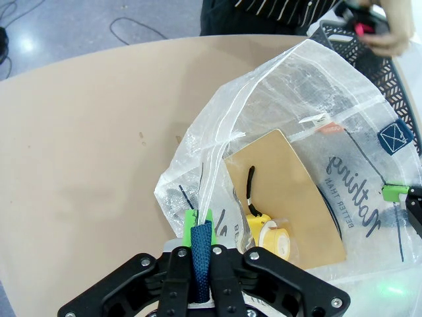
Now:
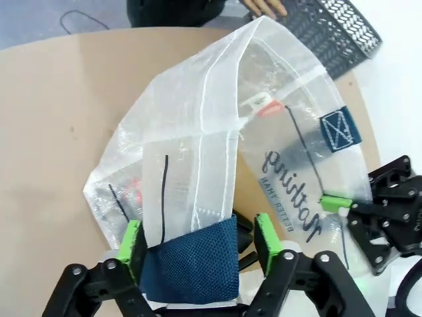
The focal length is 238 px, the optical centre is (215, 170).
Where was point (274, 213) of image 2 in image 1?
[337, 211]
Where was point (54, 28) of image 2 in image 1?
[103, 35]
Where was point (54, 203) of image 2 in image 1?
[125, 204]
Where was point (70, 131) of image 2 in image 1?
[140, 136]
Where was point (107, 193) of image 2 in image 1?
[177, 193]
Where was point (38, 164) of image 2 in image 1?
[110, 167]
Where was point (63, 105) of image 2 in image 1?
[132, 112]
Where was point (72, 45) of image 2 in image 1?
[134, 55]
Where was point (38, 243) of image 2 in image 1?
[108, 240]
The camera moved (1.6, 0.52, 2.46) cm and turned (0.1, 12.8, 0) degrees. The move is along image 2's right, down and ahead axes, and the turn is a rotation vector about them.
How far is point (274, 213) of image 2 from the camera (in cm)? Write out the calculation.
In image 1: (337, 211)
Lens distortion: too large to triangulate
Depth ≈ 22.8 cm
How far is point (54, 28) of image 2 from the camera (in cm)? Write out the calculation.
In image 1: (103, 35)
Lens distortion: too large to triangulate
Depth ≈ 106.6 cm
